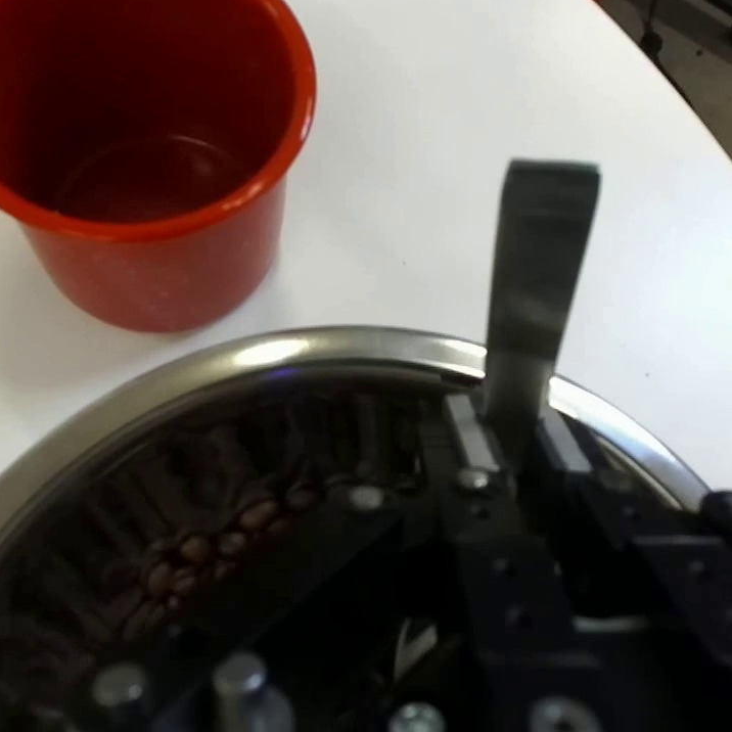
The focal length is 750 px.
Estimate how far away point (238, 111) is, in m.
0.243
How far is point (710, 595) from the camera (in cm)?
9.4
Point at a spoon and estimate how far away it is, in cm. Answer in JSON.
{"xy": [541, 272], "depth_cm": 13.3}
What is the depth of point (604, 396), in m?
0.260
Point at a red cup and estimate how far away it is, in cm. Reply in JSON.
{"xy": [163, 242], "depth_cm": 17.4}
